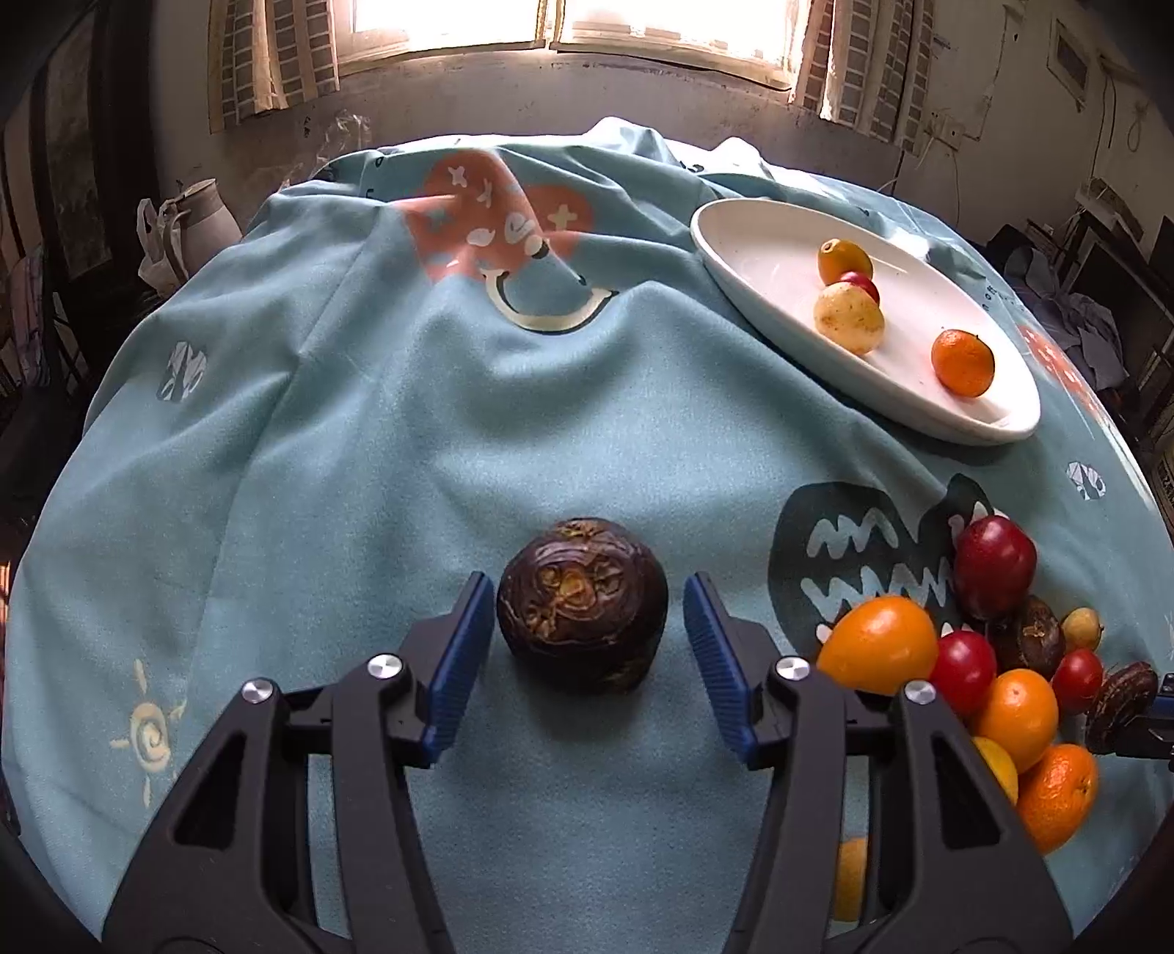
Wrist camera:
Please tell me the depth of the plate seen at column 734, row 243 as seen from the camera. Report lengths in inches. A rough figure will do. 10 in.
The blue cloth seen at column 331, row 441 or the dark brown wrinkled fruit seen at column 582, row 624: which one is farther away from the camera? The blue cloth.
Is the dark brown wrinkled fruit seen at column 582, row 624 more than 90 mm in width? No.
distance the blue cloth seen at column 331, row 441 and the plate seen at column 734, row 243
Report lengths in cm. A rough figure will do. 26 cm.
